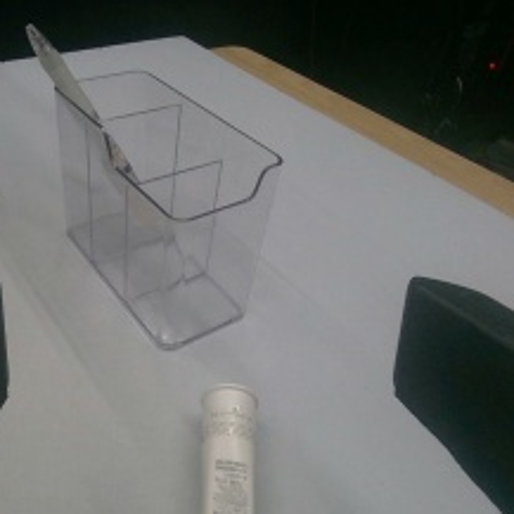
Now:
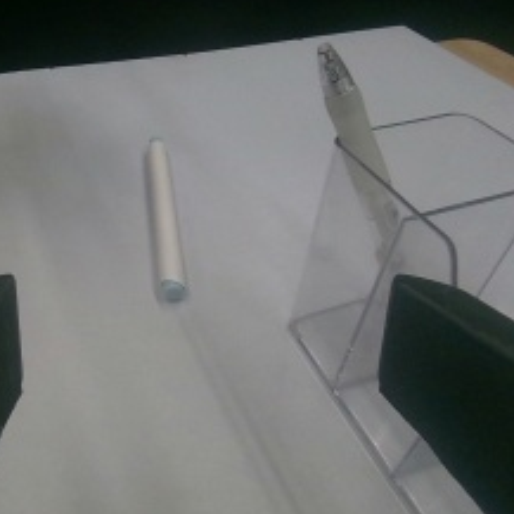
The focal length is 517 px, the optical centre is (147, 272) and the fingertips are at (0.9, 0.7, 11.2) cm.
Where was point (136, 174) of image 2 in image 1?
out of view
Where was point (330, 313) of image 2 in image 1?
[97, 223]
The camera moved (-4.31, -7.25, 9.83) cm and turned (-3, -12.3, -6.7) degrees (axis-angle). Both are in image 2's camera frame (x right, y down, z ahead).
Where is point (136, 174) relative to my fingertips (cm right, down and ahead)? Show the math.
In image 1: out of view, so can't triangulate
Depth by eye: about 35.0 cm
Right of the camera = (x - centre x) * depth / focal length = (136 - 147) * 35.0 / 517 = -0.7 cm
Down from the camera = (y - centre y) * depth / focal length = (174 - 272) * 35.0 / 517 = -6.6 cm
Offset = (right, down, depth) - fingertips = (-0.7, -6.6, 35.0) - (0.9, 0.7, 11.2) = (-1.6, -7.3, 23.8) cm
Between the fingers? no
